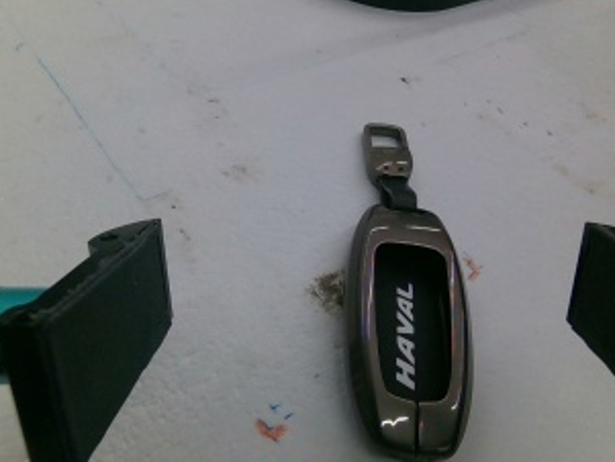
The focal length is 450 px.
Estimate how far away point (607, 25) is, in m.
0.38
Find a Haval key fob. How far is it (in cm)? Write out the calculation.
Pixel: (407, 313)
Edge pixels: (347, 295), (463, 288)
Size in pixels = √((463 - 347)² + (295 - 288)²) = 116 px
True size ≈ 4.1 cm
Distance = focal length × true size / size in pixels = 450 × 4.1 / 116 = 15.9 cm
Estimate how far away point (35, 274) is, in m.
0.16
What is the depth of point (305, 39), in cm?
29.4
